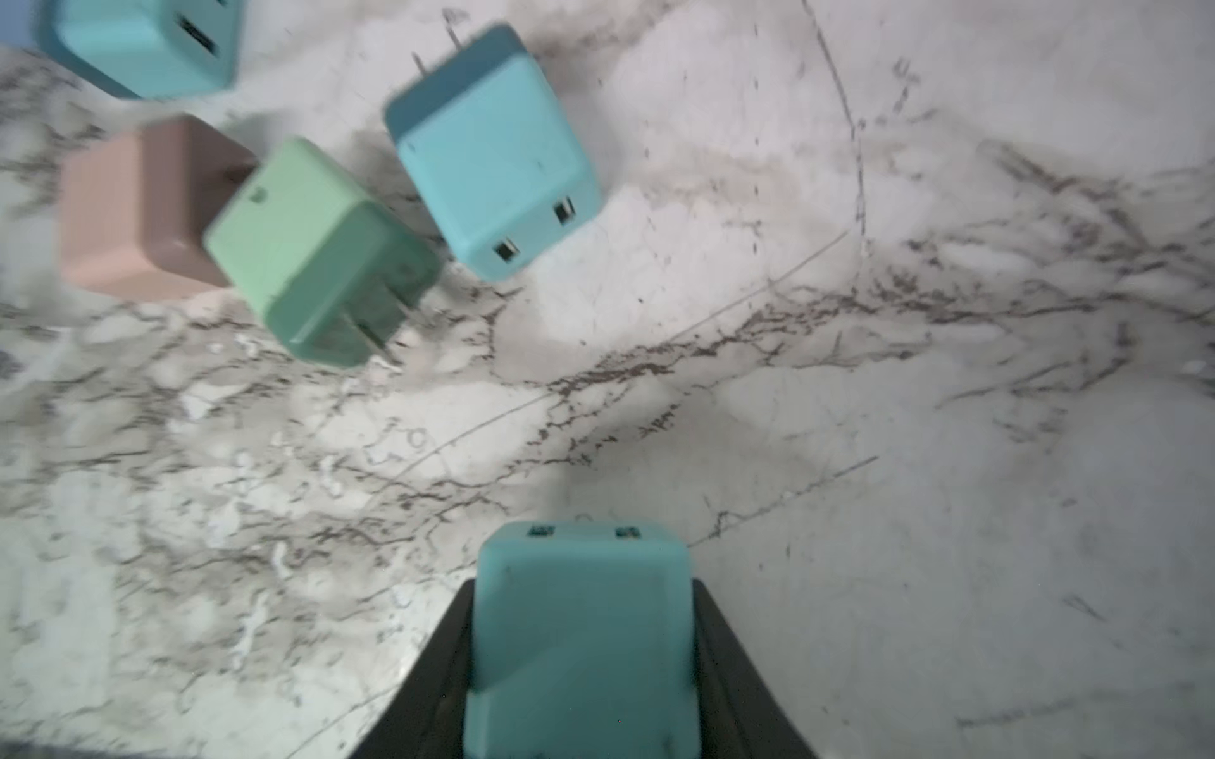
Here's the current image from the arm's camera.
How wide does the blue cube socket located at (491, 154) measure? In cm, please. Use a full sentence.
Width-wise, the blue cube socket located at (491, 154) comes in at 3.9 centimetres.
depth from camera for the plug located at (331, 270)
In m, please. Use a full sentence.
The plug located at (331, 270) is at a depth of 0.104 metres.
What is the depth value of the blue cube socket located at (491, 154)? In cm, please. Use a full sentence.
From the viewpoint of this photo, the blue cube socket located at (491, 154) is 10.1 centimetres away.
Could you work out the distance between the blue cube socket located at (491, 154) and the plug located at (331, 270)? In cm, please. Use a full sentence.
A string stretched from the blue cube socket located at (491, 154) to the plug located at (331, 270) would measure 4.7 centimetres.
